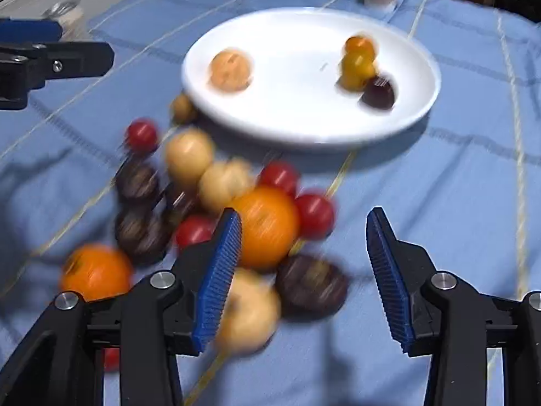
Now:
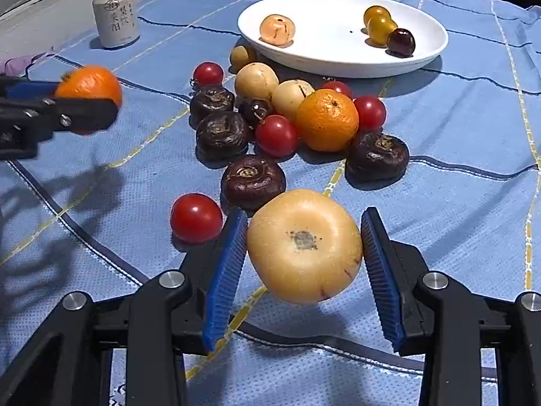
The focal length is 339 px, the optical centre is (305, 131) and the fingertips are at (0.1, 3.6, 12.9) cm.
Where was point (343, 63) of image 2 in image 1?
[297, 134]
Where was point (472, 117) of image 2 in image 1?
[453, 207]
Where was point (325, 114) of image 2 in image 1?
[250, 230]
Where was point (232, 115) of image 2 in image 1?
[152, 208]
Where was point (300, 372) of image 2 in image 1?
out of view
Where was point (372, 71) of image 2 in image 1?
[334, 141]
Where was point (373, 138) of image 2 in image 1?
[303, 267]
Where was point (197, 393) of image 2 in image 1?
out of view
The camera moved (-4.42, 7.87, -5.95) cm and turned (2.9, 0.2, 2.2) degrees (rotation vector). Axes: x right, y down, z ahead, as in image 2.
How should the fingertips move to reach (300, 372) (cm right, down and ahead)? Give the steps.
Same point in image 1: out of view, so can't triangulate
Depth ≈ 12.2 cm
Right of the camera ≈ -0.2 cm
Down from the camera ≈ 10.7 cm
From the fingertips = (right, down, depth) - fingertips = (-0.2, 10.7, 12.2) - (0.1, 3.6, 12.9) = (-0.3, 7.1, -0.7) cm
Is that point where the fingertips would close? no
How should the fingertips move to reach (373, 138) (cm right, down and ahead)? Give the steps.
Same point in image 1: (303, 267)
Lens distortion: small
Corrected for the turn = (303, 267) rotated by (-2.9, -0.2, -2.2) degrees = (307, 287)
Disparity in y = 287 - 138 = 149 px
Pixels from centre = 287 - 131 = 156 px
Depth = (focal length · move down - pixels from centre · move ahead) / disparity = (339 · 7.87 - 156 · (-5.95)) / 149 = (2667.93 - (-928.2)) / 149 = 3596.13 / 149 = 24.1 cm
Right of the camera = (x - centre x) · depth / focal length = (373 - 305) · 24.1 / 339 = 4.8 cm
Down from the camera = (y - centre y) · depth / focal length = (138 - 131) · 24.1 / 339 = 0.5 cm
From the fingertips = (right, down, depth) - fingertips = (4.8, 0.5, 24.1) - (0.1, 3.6, 12.9) = (4.7, -3.1, 11.2) cm
Is that point where the fingertips would close? no
